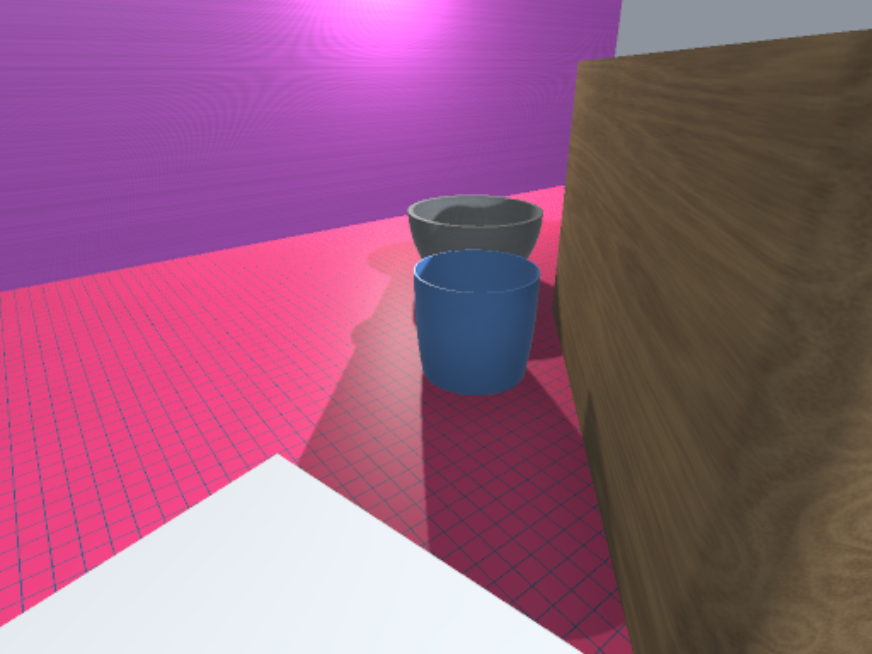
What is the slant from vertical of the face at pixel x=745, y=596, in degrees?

0

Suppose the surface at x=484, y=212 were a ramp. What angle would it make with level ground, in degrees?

80

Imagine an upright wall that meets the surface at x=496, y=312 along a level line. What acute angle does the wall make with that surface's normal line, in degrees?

89

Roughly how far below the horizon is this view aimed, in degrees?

26

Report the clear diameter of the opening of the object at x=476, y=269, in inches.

3.0

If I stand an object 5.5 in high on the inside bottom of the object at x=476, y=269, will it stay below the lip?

no

